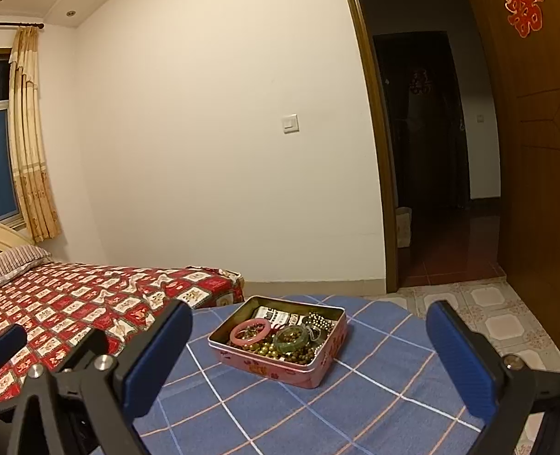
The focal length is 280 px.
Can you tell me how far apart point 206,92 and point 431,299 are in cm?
181.5

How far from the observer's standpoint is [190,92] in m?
1.586

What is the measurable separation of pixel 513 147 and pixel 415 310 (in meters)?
1.079

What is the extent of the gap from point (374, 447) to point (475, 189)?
3235mm

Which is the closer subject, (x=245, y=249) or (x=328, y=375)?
(x=328, y=375)

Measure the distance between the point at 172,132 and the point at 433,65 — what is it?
2674 mm

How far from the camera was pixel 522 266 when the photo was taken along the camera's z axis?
1.104m

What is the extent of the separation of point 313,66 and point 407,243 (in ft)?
5.085

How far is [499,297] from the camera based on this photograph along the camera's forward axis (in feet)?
3.897

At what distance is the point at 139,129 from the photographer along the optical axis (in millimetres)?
1780

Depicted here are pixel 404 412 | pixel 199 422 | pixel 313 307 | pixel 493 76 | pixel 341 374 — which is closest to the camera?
pixel 404 412

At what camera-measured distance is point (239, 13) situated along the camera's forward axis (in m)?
1.339

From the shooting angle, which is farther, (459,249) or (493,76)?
(459,249)

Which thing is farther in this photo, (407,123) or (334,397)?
(407,123)

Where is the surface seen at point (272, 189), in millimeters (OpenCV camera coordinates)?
(-46, -219, 1618)

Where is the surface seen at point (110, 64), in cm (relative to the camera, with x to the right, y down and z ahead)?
(-142.4, -130.2, 170.4)

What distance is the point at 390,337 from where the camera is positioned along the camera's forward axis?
0.411 meters

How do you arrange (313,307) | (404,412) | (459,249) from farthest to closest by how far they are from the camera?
(459,249)
(313,307)
(404,412)

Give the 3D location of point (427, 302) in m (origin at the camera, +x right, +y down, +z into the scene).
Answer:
(0.823, 0.430, 1.393)

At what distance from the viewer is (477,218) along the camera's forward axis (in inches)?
95.23

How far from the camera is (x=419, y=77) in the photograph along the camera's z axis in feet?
7.986

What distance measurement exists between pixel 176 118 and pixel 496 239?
2.638m

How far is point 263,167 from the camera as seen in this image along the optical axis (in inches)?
62.76
